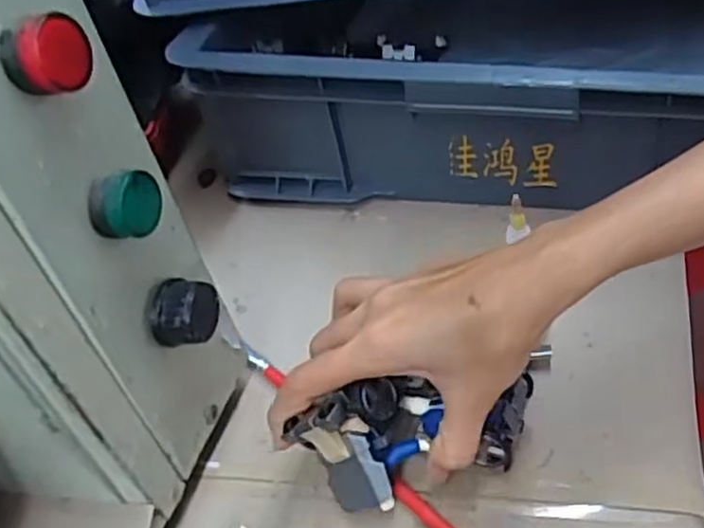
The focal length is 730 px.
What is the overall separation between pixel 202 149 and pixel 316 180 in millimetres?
101

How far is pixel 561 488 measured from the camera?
1.209 feet

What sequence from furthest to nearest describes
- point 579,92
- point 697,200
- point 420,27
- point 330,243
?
point 420,27 → point 330,243 → point 579,92 → point 697,200

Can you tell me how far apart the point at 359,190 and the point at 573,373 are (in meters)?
0.221

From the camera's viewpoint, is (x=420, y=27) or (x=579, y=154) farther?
(x=420, y=27)

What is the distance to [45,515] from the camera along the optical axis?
0.389 metres

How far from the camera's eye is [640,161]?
1.537ft

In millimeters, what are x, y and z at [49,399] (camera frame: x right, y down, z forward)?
(-110, 51, 326)

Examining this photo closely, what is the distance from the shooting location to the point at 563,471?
37.4 centimetres

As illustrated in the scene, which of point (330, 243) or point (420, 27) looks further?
point (420, 27)

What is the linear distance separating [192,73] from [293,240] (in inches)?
5.09

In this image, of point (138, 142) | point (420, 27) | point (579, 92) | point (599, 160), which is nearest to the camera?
point (138, 142)

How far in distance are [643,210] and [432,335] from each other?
110 millimetres

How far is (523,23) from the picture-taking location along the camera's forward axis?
63.3cm

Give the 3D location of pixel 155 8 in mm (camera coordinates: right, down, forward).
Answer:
(-123, -172, 526)

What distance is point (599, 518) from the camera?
35.4cm

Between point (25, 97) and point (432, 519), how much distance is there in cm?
25.2

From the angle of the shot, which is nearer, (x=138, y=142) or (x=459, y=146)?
(x=138, y=142)

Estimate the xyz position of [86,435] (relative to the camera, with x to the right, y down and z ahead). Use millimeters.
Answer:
(-101, 68, 341)

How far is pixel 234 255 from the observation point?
0.537 meters

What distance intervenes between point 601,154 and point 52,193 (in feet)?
1.067

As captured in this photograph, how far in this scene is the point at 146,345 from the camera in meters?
0.366

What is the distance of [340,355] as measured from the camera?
1.158ft
